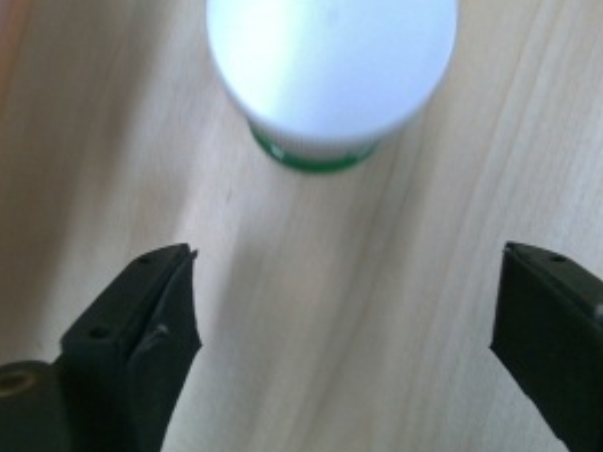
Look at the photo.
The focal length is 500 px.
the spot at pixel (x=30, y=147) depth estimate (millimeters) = 133
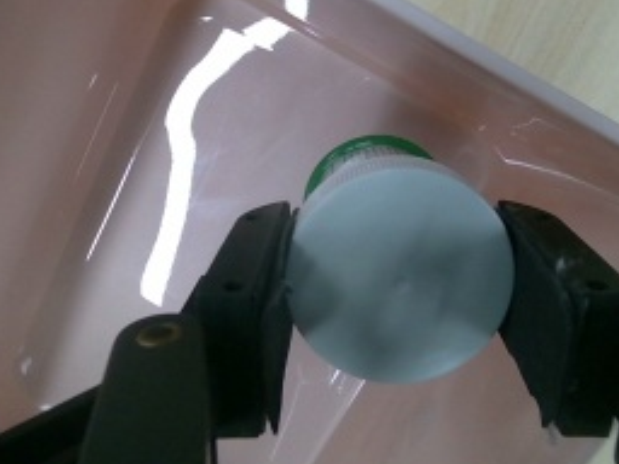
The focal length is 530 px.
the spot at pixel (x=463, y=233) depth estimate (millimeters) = 89
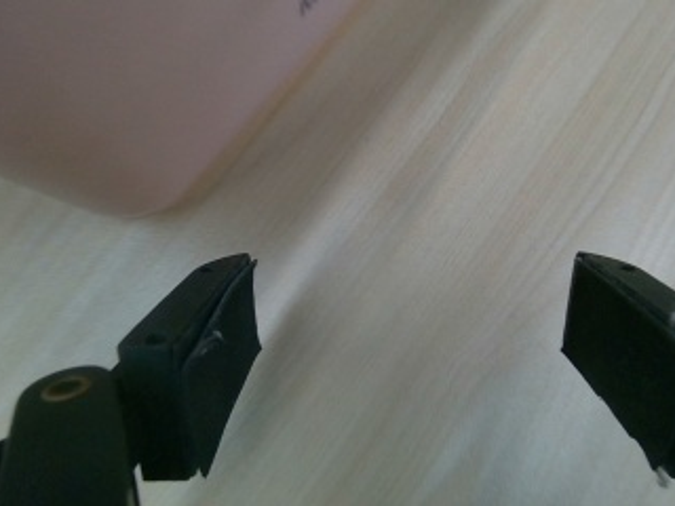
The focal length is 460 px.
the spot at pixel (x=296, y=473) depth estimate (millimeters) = 143
